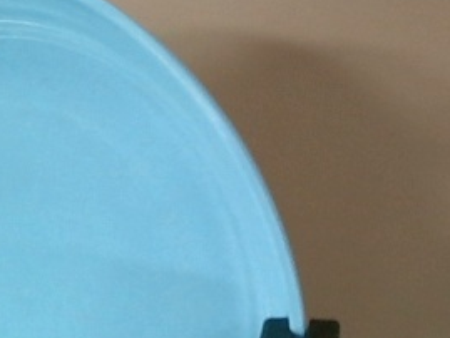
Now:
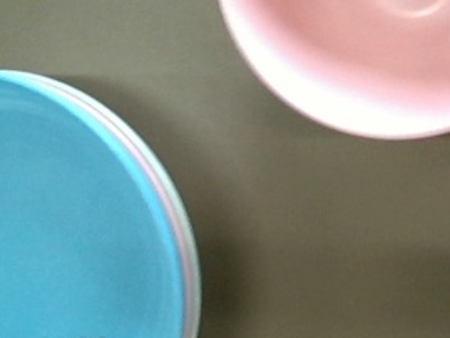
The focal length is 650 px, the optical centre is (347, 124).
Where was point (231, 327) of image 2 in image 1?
out of view
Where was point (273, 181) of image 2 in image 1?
out of view
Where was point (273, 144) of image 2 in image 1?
out of view
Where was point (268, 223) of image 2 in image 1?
out of view
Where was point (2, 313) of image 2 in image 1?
out of view
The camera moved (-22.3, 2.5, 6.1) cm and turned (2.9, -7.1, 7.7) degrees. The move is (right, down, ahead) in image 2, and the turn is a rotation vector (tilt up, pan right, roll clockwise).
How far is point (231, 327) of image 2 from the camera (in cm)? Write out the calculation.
In image 1: out of view, so can't triangulate
Estimated depth: about 32.1 cm
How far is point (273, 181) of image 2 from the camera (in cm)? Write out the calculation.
In image 1: out of view, so can't triangulate
Estimated depth: about 30.7 cm
